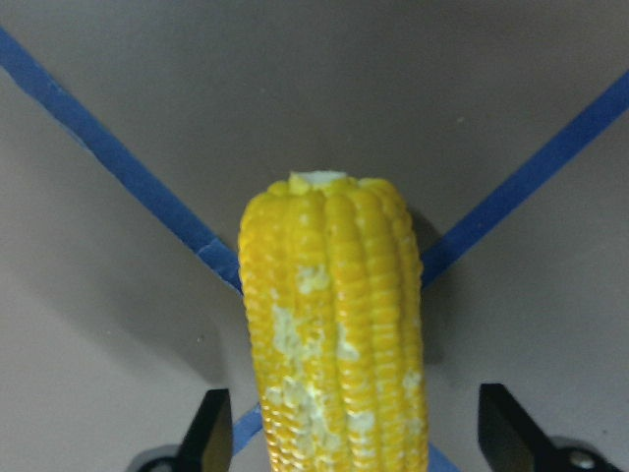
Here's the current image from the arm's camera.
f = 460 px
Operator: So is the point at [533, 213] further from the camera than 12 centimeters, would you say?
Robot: yes
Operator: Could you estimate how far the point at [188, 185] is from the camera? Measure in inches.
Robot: 5.9
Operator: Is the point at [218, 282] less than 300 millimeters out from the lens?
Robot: yes
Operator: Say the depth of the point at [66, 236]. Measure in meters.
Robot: 0.155
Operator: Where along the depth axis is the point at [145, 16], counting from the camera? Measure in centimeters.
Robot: 13.9
